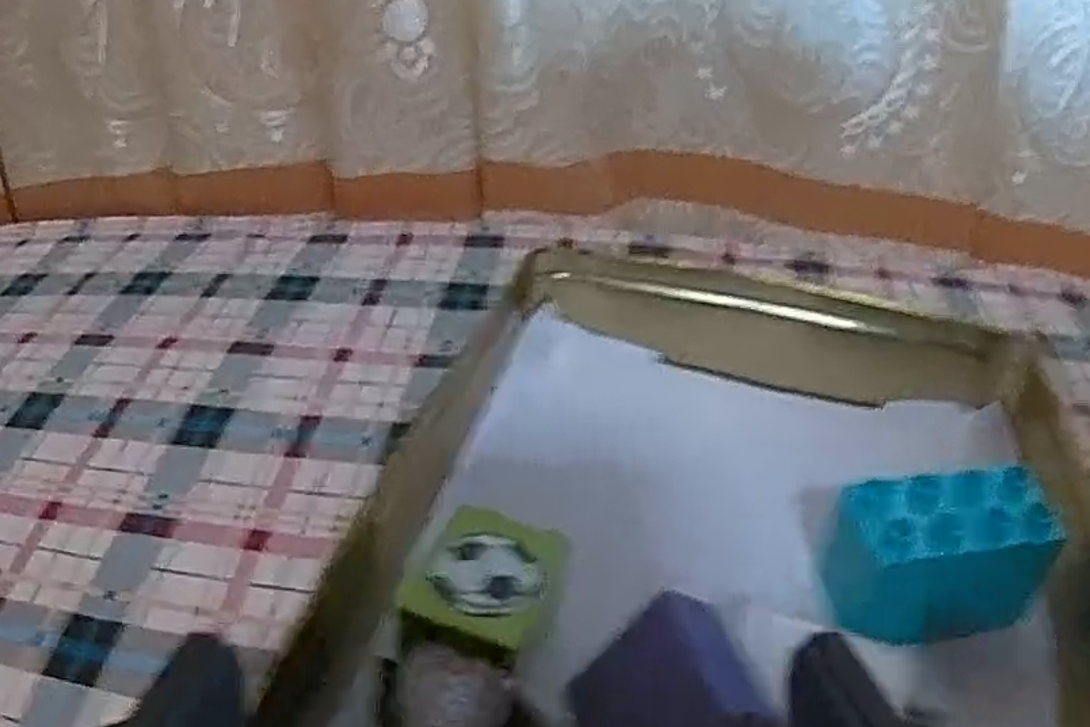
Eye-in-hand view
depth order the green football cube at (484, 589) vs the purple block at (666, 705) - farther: The green football cube
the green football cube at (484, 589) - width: 1.4 inches
